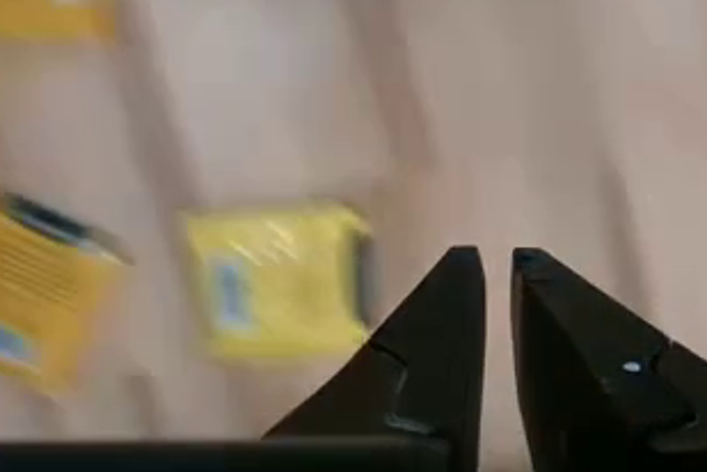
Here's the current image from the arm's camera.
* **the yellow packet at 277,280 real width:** 0.072 m
